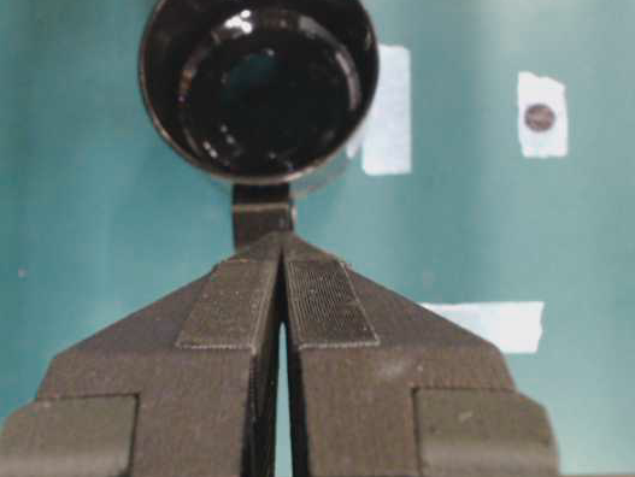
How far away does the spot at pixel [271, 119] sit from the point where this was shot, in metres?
~0.292 metres
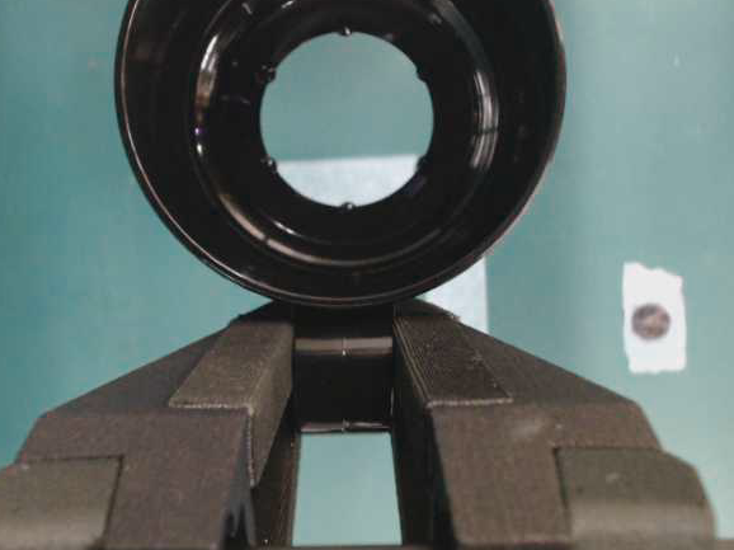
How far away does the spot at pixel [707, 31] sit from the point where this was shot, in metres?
~0.240 metres
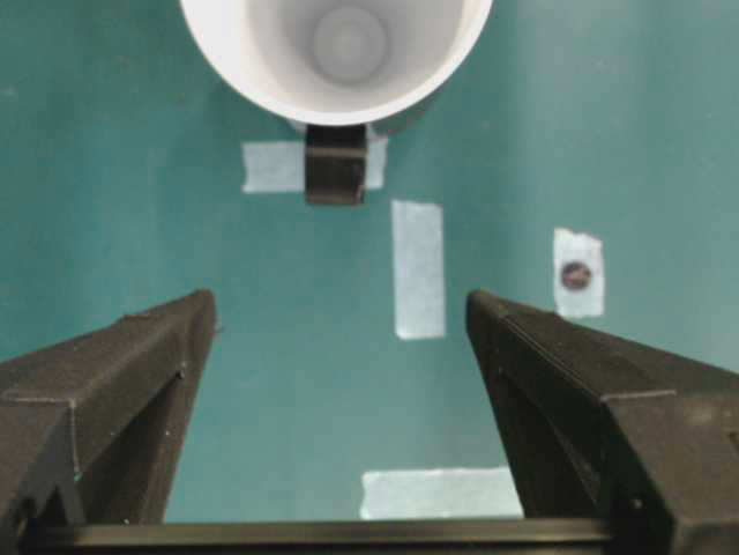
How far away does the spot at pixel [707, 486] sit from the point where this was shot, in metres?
~0.073 metres
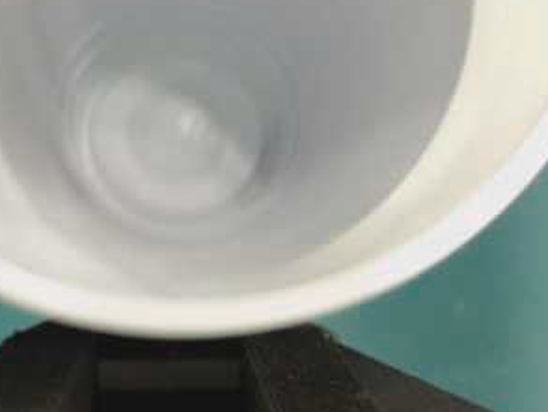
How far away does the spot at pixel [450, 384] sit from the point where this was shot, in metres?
~0.251 metres
